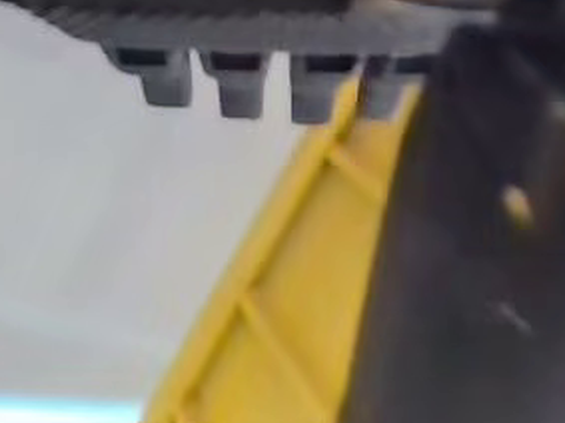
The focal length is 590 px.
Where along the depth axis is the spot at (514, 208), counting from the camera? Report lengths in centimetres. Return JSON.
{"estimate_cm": 5.1}
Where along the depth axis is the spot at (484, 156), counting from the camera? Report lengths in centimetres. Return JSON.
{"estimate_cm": 5.3}
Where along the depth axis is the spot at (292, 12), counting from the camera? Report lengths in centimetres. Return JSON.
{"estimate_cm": 6.6}
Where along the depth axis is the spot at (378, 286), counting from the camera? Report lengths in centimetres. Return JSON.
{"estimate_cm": 6.7}
